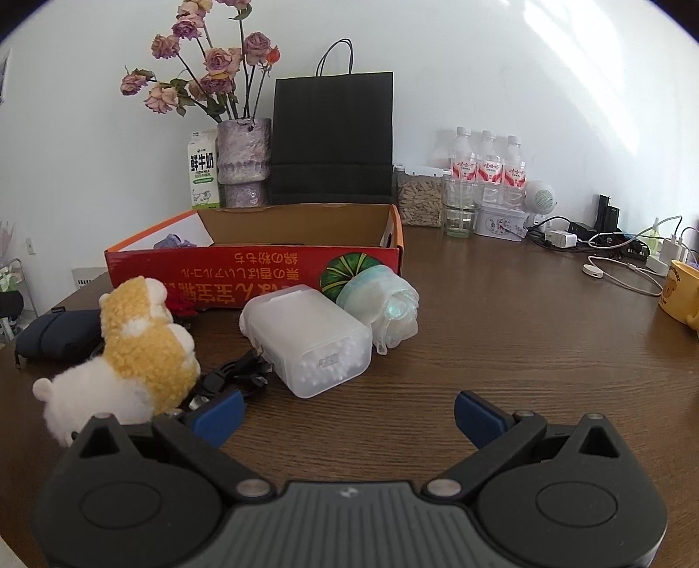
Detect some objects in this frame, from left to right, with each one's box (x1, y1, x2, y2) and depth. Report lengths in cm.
plush toy: [33, 277, 201, 446], 16.1 cm
red cardboard box: [105, 204, 404, 308], 28.1 cm
milk carton: [188, 129, 220, 209], 68.0 cm
flower vase: [217, 118, 271, 186], 60.7 cm
translucent plastic container: [239, 285, 372, 398], 19.9 cm
black paper bag: [268, 54, 395, 204], 59.5 cm
clear plastic bag: [336, 265, 419, 355], 22.7 cm
plastic water bottle: [451, 127, 477, 181], 63.0 cm
plastic water bottle: [477, 130, 503, 204], 62.6 cm
plastic water bottle: [502, 135, 526, 208], 62.2 cm
black cable: [527, 229, 595, 254], 62.3 cm
white power adapter: [544, 229, 577, 249], 57.4 cm

